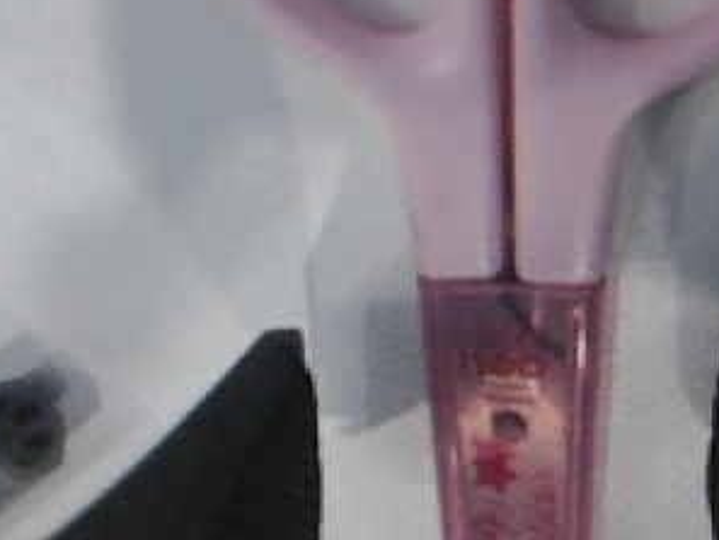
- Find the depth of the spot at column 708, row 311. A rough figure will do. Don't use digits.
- twelve centimetres
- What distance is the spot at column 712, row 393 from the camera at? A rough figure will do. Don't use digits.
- twelve centimetres
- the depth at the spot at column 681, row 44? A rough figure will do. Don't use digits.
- ten centimetres
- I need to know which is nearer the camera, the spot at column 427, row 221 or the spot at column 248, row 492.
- the spot at column 248, row 492
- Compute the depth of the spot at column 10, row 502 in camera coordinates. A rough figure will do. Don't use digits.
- fourteen centimetres
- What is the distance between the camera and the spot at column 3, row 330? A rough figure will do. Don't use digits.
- fourteen centimetres
